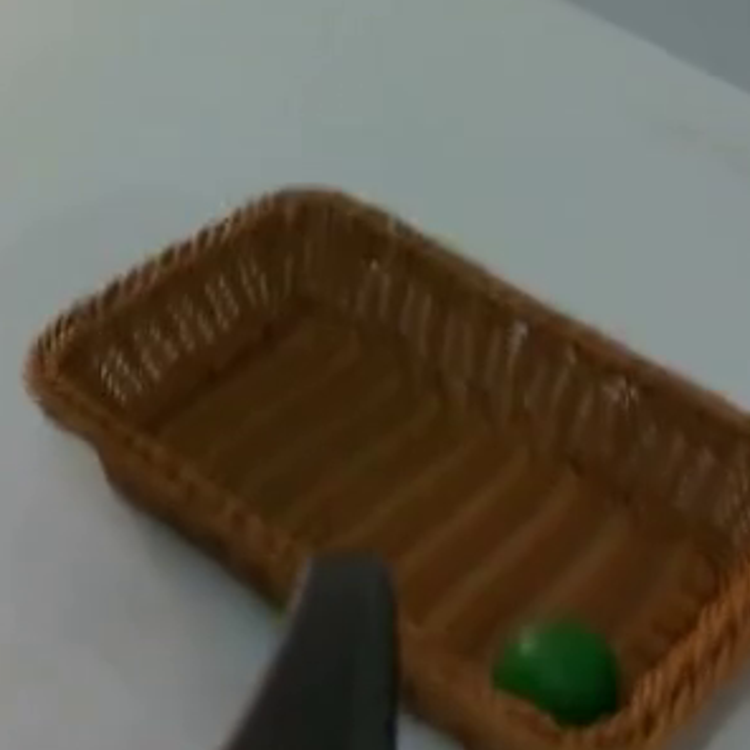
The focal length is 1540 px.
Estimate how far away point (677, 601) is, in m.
0.597
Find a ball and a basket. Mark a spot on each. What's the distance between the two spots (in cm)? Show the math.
Ball: pixel (556, 667), depth: about 51.8 cm
Basket: pixel (254, 224), depth: about 70.3 cm
Offset in the image plane: about 18.4 cm
Depth offset = 70.3 - 51.8 = 18.5 cm
Straight-line distance = sqrt(offset in the image plane^2 + depth offset^2) = sqrt(18.4^2 + 18.5^2) = 26.1 cm
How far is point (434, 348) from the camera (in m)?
0.690
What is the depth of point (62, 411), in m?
0.601
